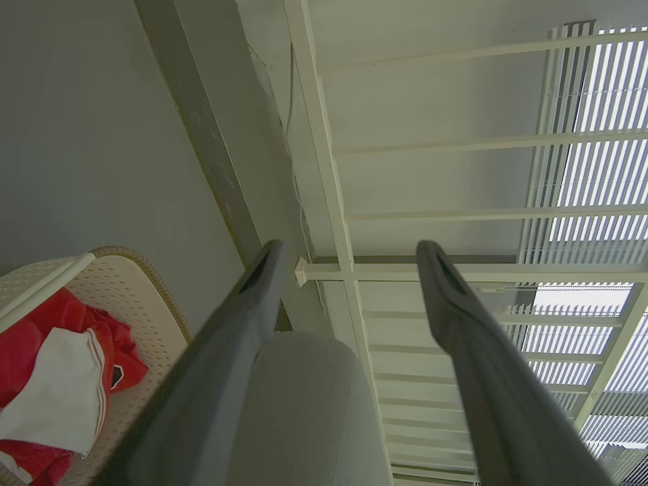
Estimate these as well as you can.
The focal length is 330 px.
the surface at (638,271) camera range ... 82.6 cm
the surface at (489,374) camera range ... 6.4 cm
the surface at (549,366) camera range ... 116.3 cm
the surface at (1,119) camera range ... 37.8 cm
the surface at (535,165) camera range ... 81.0 cm
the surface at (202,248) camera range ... 73.6 cm
